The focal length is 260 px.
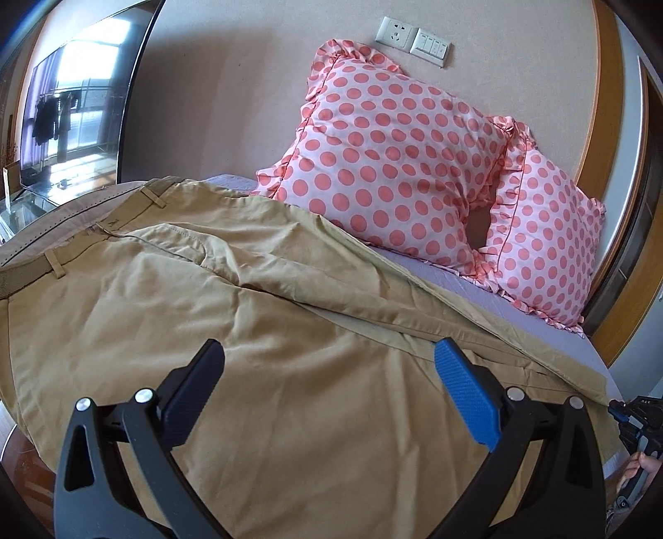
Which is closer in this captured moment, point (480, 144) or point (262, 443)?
point (262, 443)

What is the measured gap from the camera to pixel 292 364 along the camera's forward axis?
176 mm

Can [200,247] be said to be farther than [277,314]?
Yes

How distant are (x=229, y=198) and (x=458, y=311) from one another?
387 mm

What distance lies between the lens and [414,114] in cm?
41.4

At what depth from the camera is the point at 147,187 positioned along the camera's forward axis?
287mm

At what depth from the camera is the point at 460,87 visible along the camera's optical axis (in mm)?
433

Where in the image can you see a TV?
(70, 103)

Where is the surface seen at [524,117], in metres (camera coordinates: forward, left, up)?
(0.425, -0.506, 0.399)

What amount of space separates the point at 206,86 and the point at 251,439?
761mm

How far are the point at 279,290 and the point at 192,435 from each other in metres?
0.144

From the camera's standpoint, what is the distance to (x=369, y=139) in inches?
16.27

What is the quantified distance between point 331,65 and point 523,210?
54.9 cm

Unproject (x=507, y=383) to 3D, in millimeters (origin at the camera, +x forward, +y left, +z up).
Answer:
(224, -208, -134)

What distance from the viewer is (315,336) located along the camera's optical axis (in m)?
0.212

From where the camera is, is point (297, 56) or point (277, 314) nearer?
point (277, 314)

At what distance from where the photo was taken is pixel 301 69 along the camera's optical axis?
0.465 metres

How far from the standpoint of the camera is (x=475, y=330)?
0.277 m
